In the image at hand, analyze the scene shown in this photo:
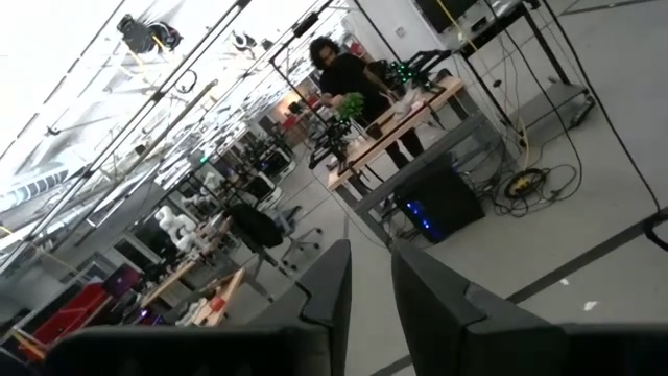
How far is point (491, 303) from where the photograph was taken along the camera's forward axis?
0.065 m

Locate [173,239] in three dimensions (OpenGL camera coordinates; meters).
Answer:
(-1.542, -0.458, -3.181)

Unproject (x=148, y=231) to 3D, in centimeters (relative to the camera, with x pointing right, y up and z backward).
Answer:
(-230.2, -49.0, -410.9)

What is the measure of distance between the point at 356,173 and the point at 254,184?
2.360 meters

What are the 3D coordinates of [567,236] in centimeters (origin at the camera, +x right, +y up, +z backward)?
(121.7, -23.9, -177.0)

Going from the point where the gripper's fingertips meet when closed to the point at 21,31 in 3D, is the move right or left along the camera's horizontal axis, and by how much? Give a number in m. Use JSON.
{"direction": "left", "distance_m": 2.348}

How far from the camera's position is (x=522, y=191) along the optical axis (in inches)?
88.78

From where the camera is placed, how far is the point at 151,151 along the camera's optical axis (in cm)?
425.3

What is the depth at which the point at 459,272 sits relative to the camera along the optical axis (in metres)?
2.130

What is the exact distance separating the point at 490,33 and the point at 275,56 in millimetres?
1709

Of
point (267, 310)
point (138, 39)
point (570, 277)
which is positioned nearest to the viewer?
point (267, 310)

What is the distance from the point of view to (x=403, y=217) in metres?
2.876

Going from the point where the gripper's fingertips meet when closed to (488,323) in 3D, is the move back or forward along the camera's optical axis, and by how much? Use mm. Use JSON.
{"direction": "back", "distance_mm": 53}

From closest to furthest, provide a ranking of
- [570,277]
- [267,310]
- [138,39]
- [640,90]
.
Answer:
[267,310]
[570,277]
[640,90]
[138,39]

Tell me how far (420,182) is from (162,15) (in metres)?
3.236

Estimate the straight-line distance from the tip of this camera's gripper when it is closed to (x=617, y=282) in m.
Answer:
1.811

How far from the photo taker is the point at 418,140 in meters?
2.656

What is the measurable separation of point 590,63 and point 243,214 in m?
3.476

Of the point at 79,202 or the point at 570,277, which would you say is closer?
the point at 570,277

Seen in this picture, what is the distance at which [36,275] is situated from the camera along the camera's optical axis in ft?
12.496

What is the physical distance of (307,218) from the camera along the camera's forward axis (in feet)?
15.959

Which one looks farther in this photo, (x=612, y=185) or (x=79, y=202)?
(x=79, y=202)

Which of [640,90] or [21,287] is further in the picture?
[21,287]

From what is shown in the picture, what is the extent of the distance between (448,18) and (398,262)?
2.601 meters

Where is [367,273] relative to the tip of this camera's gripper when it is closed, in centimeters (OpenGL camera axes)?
(25.5, -68.0, -278.2)

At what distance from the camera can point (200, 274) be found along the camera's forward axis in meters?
3.654

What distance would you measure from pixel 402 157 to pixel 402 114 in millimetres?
383
